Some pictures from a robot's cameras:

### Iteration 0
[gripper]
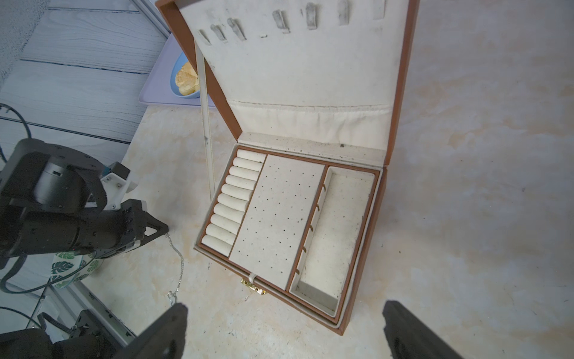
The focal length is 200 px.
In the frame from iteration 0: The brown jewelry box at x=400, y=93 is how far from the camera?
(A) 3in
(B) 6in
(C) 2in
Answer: B

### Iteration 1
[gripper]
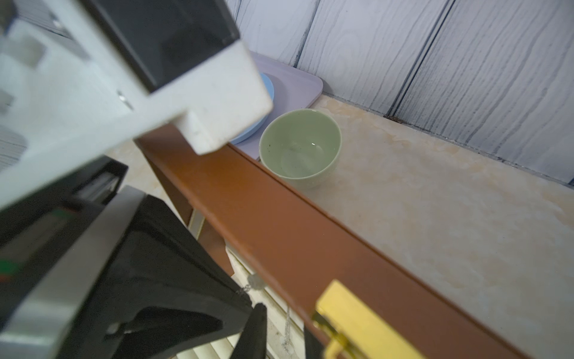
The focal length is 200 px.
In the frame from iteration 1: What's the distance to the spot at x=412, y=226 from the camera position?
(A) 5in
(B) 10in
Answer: B
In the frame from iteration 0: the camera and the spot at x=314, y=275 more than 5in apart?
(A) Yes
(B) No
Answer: A
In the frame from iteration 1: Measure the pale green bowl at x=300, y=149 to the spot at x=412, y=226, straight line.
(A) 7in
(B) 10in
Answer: A
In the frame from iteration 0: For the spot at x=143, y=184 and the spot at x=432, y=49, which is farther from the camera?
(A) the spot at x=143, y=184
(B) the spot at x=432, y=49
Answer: A
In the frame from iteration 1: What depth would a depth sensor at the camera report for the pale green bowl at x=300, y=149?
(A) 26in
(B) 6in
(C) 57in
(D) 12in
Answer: D
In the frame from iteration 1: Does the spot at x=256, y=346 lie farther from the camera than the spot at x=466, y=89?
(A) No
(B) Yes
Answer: A
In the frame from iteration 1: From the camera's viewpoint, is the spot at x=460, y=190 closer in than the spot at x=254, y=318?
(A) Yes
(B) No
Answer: B
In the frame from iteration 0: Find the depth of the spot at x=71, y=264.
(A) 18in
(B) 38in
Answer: A
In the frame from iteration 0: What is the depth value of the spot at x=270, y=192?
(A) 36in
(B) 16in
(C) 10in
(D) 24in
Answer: C
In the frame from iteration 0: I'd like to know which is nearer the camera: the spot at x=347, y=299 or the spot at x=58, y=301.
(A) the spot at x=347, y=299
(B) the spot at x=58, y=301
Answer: A
